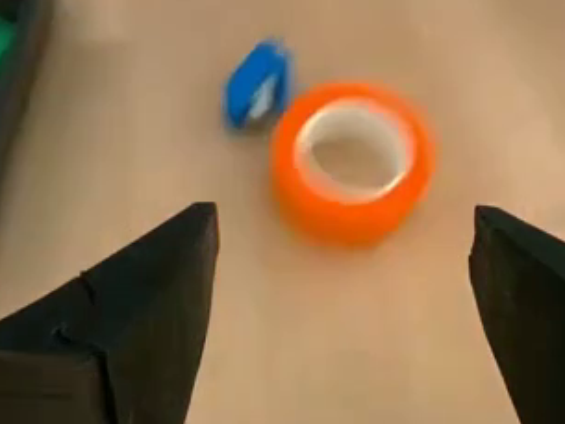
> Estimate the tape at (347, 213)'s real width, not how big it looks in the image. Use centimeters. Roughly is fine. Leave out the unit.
6
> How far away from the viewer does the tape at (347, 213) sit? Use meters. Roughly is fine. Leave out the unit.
0.22
